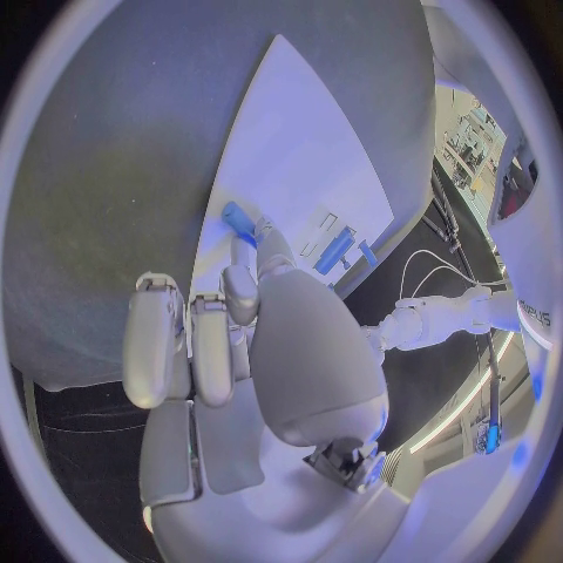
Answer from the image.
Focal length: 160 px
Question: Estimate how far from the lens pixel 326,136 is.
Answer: 10.2 centimetres

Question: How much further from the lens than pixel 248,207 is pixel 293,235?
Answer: 5.4 centimetres

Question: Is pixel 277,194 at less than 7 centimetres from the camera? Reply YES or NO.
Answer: NO

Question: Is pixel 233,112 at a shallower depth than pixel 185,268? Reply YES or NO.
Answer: YES

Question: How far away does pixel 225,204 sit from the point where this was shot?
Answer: 10.7 centimetres

